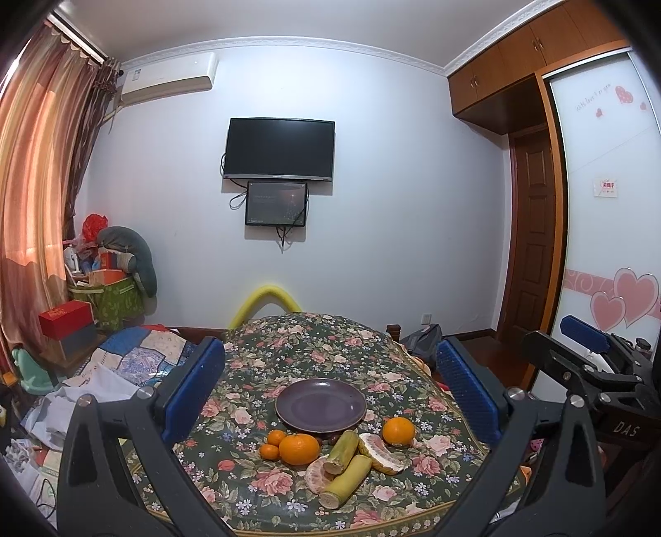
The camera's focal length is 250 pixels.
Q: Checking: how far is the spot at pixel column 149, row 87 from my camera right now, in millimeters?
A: 1197 mm
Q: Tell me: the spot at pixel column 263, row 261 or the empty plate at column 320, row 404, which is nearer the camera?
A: the empty plate at column 320, row 404
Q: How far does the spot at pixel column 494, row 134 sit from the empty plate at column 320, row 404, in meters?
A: 2.678 m
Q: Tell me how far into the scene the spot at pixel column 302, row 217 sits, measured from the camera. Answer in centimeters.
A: 161.7 cm
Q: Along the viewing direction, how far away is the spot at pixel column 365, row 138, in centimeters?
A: 168.5 cm
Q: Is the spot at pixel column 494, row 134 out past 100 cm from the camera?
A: yes
